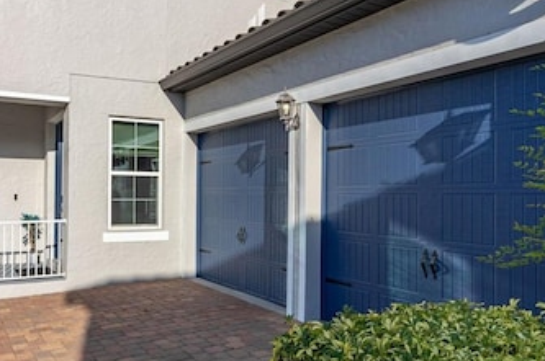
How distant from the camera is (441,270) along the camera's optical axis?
4766 mm

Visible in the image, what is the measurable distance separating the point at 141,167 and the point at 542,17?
20.0ft

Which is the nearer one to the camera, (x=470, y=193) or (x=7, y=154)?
(x=470, y=193)

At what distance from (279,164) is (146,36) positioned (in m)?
3.67

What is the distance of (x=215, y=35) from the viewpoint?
9.25 metres

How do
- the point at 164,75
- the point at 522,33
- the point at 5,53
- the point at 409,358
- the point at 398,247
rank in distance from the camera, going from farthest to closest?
1. the point at 164,75
2. the point at 5,53
3. the point at 398,247
4. the point at 522,33
5. the point at 409,358

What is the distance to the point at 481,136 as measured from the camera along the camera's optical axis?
178 inches

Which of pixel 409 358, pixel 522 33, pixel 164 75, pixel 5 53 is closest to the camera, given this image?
pixel 409 358

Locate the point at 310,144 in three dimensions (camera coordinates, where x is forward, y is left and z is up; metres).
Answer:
(6.01, -0.41, 0.43)

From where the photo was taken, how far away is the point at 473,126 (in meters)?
4.60

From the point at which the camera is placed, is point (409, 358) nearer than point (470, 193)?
Yes

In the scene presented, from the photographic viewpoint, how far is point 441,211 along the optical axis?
4792mm

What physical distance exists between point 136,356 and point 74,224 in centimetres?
356

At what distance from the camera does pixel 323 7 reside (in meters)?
5.25

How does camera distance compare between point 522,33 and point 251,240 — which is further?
point 251,240

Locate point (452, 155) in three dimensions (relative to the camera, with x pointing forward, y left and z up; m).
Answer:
(4.74, -1.58, 0.21)

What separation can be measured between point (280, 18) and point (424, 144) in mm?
2257

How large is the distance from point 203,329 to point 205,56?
13.5ft

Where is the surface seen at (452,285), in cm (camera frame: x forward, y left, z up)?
(469, -158, -97)

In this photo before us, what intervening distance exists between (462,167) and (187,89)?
5.13 m

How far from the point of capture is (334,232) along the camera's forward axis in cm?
594

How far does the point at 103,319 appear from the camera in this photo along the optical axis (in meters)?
5.75

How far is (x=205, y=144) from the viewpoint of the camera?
8569mm
